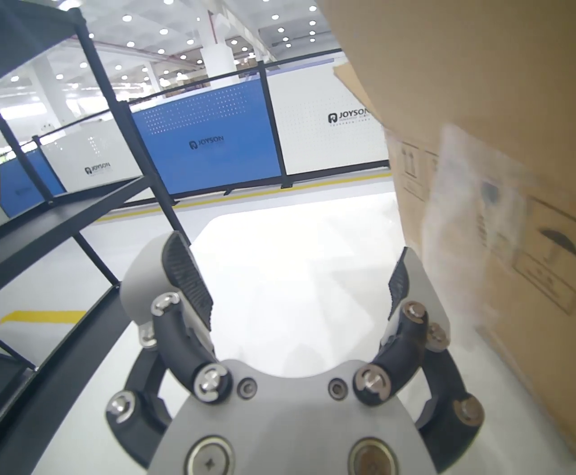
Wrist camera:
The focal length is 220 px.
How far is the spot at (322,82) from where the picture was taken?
I'd estimate 188 cm.

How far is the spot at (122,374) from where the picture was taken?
I'd estimate 21 cm.

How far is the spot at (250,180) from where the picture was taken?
I'd estimate 241 cm.

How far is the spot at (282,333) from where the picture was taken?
I'd estimate 22 cm.

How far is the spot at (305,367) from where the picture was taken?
I'd estimate 19 cm.

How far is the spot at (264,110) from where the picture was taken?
I'd estimate 202 cm.

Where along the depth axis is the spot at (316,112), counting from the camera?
Roughly 201 cm from the viewpoint.

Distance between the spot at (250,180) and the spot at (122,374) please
Just about 236 cm.

